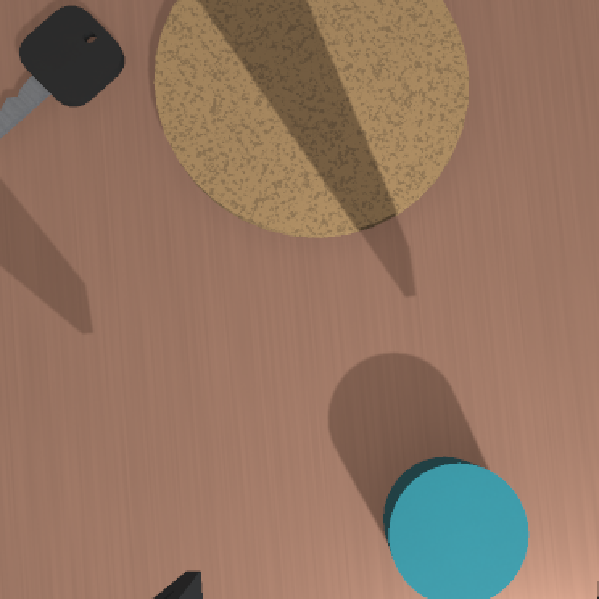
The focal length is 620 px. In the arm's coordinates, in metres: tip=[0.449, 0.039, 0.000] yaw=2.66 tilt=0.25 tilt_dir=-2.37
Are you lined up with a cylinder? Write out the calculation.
Cylinder: pixel (454, 530)
Going straight down, the gripper lands at: (383, 537)
Error right in the picture ≈ 0.019 m
Error up in the picture ≈ 0.007 m
Picture right, in the arm's axes = (cos(yaw), sin(yaw)) = (cos(2.66), sin(2.66)) = (-0.886, 0.463)
Picture up, in the arm's axes = (-sin(yaw), cos(yaw)) = (-0.463, -0.886)
Move = error right * picture right + error up * picture up = 0.019 * (-0.886, 0.463) + 0.007 * (-0.463, -0.886) = (-0.020, 0.003) m
Target = tip + move = (0.449, 0.039) + (-0.020, 0.003) = (0.429, 0.042) m
Distance to move = sqrt((-0.020)^2 + 0.003^2) = 0.02022 m
Lined up (within 0.02 m)? 0.02022 >= 0.02, so no
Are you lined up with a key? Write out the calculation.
Key: pixel (58, 68)
Going straight down, the gripper lands at: (383, 537)
Error right in the picture ≈ -0.102 m
Error up in the picture ≈ 0.153 m
Picture right, in the arm's axes = (cos(yaw), sin(yaw)) = (cos(2.66), sin(2.66)) = (-0.886, 0.463)
Picture up, in the arm's axes = (-sin(yaw), cos(yaw)) = (-0.463, -0.886)
Move = error right * picture right + error up * picture up = -0.102 * (-0.886, 0.463) + 0.153 * (-0.463, -0.886) = (0.020, -0.183) m
Target = tip + move = (0.449, 0.039) + (0.020, -0.183) = (0.469, -0.144) m
Distance to move = sqrt(0.020^2 + (-0.183)^2) = 0.184 m
Lined up (within 0.02 m)? 0.184 >= 0.02, so no
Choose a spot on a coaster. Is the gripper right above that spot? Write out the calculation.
Coaster: pixel (311, 102)
Going straight down, the gripper lands at: (383, 537)
Error right in the picture ≈ -0.021 m
Error up in the picture ≈ 0.142 m
Picture right, in the arm's axes = (cos(yaw), sin(yaw)) = (cos(2.66), sin(2.66)) = (-0.886, 0.463)
Picture up, in the arm's axes = (-sin(yaw), cos(yaw)) = (-0.463, -0.886)
Move = error right * picture right + error up * picture up = -0.021 * (-0.886, 0.463) + 0.142 * (-0.463, -0.886) = (-0.047, -0.136) m
Target = tip + move = (0.449, 0.039) + (-0.047, -0.136) = (0.402, -0.097) m
Distance to move = sqrt((-0.047)^2 + (-0.136)^2) = 0.144 m
Lined up (within 0.02 m)? 0.144 >= 0.02, so no
